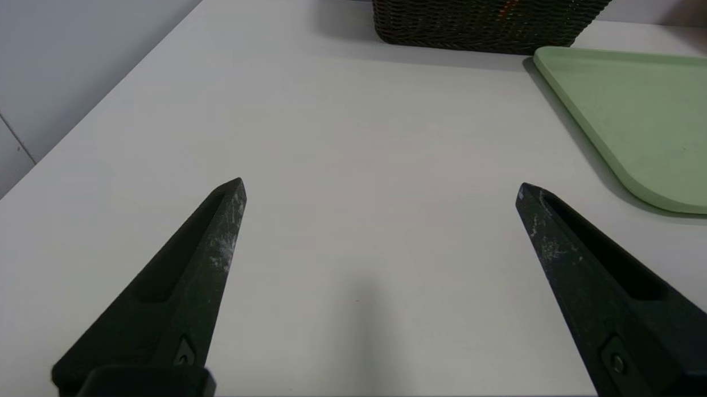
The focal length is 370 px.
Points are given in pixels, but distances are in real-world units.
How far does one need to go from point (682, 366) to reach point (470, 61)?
40.9cm

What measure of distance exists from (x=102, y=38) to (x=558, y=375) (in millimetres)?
431

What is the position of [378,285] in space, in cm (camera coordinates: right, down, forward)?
(1.3, 4.8, 20.0)

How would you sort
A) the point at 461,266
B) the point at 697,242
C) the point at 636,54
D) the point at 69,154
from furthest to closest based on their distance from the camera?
the point at 636,54 → the point at 69,154 → the point at 697,242 → the point at 461,266

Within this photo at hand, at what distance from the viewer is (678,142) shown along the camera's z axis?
1.050ft

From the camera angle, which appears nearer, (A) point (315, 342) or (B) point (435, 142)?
(A) point (315, 342)

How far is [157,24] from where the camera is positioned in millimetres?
423

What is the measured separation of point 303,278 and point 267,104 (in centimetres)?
18.6

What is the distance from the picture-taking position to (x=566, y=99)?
34.9cm

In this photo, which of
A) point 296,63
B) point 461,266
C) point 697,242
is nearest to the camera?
point 461,266

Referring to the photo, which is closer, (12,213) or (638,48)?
(12,213)

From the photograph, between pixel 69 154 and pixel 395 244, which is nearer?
pixel 395 244

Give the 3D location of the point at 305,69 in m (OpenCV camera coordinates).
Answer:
(-0.049, -0.133, 0.380)

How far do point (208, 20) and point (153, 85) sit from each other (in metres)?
0.171

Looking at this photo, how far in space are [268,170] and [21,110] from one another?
0.177 m

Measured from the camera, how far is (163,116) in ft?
0.997

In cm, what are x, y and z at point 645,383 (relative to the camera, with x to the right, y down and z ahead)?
(5.5, 3.5, 6.8)

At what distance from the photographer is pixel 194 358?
3.09 inches

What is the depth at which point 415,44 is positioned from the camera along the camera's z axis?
44.0cm

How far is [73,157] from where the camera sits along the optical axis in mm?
261

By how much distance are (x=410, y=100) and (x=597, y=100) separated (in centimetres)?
19.3

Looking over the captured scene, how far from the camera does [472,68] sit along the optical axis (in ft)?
1.334

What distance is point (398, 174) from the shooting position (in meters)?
0.269
